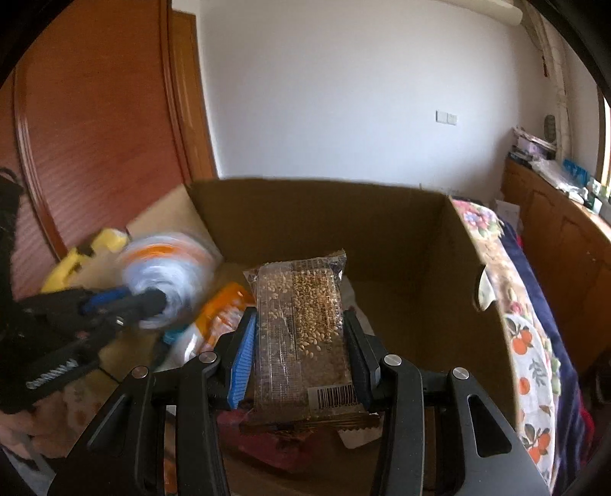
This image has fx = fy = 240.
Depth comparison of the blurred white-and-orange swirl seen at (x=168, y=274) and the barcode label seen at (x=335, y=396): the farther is the blurred white-and-orange swirl.
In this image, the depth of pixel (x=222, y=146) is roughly seventy-five inches.
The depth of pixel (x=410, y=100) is fifty-one inches.
